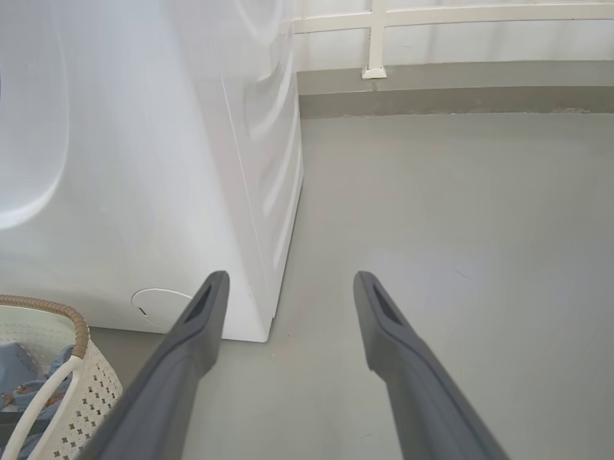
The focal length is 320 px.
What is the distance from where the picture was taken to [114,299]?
0.359 metres

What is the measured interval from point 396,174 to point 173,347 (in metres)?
0.688

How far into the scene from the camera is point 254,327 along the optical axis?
0.367 meters

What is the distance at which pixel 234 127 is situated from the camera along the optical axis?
9.49 inches

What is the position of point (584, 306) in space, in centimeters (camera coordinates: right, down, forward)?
(36.7, 10.2, 43.9)

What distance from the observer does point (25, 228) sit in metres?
0.284

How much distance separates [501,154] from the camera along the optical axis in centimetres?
73.0

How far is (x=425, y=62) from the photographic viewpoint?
1044 millimetres

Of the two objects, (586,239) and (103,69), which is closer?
(103,69)

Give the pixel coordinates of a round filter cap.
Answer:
[159,304]

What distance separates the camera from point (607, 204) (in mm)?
586

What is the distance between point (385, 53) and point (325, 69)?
0.195 m

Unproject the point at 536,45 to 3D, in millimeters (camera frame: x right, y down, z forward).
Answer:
(690, -555, 977)

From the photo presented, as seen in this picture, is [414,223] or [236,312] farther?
[414,223]

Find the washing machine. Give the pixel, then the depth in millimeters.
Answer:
[128,159], 213 millimeters

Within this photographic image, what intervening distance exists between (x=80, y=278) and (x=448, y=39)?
114.6 centimetres

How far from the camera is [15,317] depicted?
35.2 cm

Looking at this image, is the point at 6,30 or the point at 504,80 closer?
the point at 6,30

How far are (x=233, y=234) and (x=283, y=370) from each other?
220 millimetres
